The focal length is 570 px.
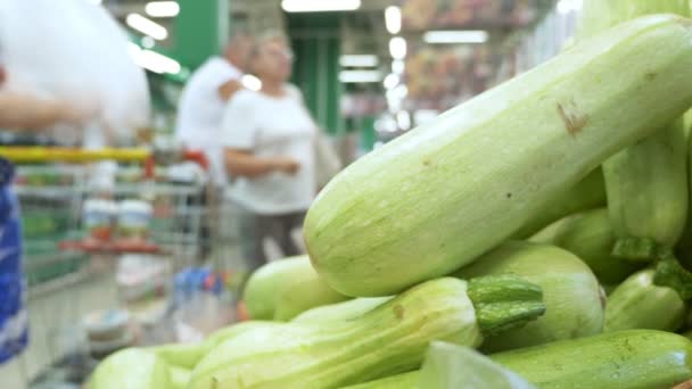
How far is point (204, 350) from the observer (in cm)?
76

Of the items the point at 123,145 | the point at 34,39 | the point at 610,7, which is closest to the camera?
the point at 610,7

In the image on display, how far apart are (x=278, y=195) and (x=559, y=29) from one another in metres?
1.29

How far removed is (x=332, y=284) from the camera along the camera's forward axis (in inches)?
20.2

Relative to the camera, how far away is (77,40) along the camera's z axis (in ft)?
4.28

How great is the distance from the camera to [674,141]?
22.1 inches

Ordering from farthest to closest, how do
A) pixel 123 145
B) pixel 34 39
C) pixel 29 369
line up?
pixel 123 145 > pixel 29 369 > pixel 34 39

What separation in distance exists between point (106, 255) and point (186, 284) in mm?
428

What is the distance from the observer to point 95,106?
1.34 meters

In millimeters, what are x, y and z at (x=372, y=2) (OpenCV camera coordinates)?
(463, -3322, 9891)

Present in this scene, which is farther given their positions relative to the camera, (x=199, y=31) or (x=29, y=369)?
(x=199, y=31)

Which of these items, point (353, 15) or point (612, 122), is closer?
point (612, 122)

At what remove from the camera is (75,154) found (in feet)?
5.56

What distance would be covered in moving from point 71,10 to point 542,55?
1.80 metres

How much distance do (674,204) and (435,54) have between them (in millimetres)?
3055

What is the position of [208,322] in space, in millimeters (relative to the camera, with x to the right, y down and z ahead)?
(-308, 288, 1284)

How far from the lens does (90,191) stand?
2.41m

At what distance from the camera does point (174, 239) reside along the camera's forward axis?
2.72 meters

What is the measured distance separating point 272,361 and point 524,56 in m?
2.67

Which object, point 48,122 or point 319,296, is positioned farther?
point 48,122

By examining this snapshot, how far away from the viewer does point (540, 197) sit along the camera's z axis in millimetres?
499

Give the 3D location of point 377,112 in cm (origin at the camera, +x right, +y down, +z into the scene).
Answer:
(62, -162, 1123)

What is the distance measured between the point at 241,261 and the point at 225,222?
35 cm
